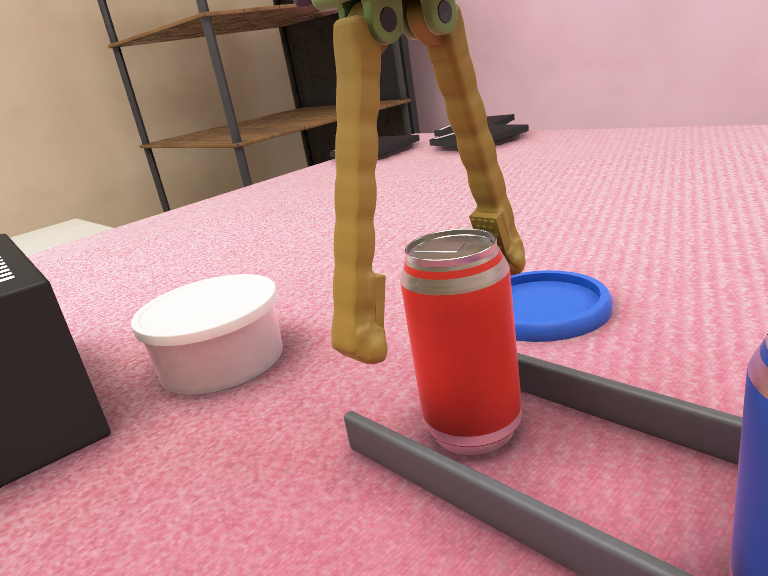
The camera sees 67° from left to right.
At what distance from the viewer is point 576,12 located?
70.40 inches

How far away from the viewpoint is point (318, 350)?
47.8 cm

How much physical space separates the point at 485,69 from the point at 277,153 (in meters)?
1.271

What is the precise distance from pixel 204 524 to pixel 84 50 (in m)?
2.487

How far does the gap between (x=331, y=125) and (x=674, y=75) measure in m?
1.309

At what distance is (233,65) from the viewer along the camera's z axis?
107.29 inches

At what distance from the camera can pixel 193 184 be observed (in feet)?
8.816

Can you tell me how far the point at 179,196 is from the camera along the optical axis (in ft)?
8.696

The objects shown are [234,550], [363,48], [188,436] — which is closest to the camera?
[363,48]

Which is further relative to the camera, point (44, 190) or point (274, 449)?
point (44, 190)

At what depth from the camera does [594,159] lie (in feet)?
3.086

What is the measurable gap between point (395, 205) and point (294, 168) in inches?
90.34

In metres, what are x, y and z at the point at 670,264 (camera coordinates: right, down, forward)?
(0.258, -0.021, 0.522)

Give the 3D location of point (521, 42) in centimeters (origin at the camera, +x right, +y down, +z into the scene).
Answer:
(46.3, -82.6, 195.3)

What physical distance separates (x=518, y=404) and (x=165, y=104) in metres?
2.590

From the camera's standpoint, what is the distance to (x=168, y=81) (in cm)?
253.0

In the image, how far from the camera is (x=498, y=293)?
291mm

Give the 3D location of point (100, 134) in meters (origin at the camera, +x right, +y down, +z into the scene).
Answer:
(-1.161, -0.628, 2.376)

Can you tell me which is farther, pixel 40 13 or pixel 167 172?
pixel 167 172

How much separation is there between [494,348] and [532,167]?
724mm

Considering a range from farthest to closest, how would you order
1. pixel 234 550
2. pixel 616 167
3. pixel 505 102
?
pixel 505 102
pixel 616 167
pixel 234 550

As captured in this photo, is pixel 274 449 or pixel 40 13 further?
pixel 40 13

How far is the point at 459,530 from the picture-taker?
28.0cm
